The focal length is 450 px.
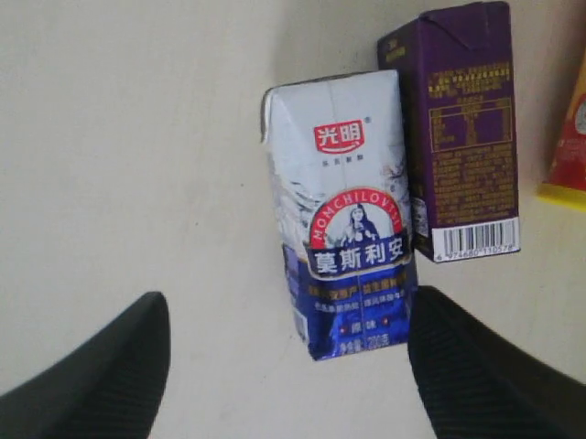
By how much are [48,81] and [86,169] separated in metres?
0.038

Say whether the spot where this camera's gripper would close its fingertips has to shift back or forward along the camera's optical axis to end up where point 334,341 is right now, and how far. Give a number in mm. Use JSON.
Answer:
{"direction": "forward", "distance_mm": 44}

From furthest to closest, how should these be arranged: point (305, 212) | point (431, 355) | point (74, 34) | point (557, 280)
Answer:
point (557, 280) → point (74, 34) → point (305, 212) → point (431, 355)

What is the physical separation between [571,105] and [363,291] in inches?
4.52

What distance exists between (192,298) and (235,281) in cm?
2.1

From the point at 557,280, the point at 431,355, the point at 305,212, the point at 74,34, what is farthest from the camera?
the point at 557,280

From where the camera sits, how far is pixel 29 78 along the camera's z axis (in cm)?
18.6

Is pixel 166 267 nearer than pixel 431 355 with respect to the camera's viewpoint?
No

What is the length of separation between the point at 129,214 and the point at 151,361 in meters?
0.105

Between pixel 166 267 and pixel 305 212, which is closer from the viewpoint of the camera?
pixel 305 212

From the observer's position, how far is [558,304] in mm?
228

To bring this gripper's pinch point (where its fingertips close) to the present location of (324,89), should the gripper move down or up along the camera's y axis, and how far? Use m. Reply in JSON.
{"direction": "up", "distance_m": 0.069}

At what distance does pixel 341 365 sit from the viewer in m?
0.219

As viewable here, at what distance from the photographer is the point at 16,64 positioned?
18.5cm

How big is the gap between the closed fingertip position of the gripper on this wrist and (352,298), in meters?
0.046

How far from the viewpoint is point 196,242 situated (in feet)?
0.665

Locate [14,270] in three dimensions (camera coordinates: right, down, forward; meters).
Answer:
(-0.119, 0.030, 0.195)

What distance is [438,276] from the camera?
218 mm

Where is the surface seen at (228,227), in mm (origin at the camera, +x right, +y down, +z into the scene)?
(-29, 12, 203)

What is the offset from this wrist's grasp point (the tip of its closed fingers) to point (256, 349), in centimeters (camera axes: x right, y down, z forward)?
(-1.6, 3.8, 9.3)

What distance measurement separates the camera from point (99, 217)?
0.645 ft

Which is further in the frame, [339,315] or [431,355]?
[339,315]

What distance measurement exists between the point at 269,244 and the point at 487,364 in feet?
0.440

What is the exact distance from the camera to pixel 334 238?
155mm

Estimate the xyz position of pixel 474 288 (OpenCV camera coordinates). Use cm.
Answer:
(8.9, 4.3, 22.1)

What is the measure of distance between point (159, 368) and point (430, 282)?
14.6 cm

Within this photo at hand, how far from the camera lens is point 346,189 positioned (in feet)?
0.503
